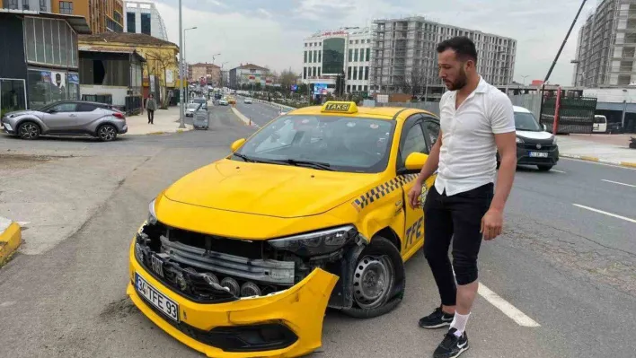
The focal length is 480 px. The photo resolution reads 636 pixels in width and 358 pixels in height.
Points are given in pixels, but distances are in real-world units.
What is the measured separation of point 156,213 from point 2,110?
23.0m

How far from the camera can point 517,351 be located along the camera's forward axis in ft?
10.9

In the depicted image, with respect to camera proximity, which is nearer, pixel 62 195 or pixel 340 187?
pixel 340 187

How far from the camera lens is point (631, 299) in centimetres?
434

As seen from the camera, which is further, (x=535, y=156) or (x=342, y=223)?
(x=535, y=156)

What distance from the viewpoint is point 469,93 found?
302 cm

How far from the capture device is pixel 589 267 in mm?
5172

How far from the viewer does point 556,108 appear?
93.0 ft

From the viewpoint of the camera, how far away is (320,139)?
176 inches

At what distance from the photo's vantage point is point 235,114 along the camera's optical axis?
5403cm

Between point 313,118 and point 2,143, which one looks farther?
point 2,143

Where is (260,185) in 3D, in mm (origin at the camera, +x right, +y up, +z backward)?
(-422, -46, -3516)

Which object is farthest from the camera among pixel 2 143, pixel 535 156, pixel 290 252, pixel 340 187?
pixel 2 143

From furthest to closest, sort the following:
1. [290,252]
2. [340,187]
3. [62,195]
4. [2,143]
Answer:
[2,143]
[62,195]
[340,187]
[290,252]

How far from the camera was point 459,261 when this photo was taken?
304cm

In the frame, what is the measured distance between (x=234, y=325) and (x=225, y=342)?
0.48 ft

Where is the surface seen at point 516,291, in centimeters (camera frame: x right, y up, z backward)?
(185, -105, -443)

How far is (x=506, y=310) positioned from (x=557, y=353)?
0.69m

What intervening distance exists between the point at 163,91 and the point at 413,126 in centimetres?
5906

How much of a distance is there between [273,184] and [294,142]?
44.0 inches

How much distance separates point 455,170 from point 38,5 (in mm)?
83223

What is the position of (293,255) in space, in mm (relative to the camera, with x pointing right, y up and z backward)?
(-155, -480, -2992)

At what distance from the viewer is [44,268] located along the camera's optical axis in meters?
4.62
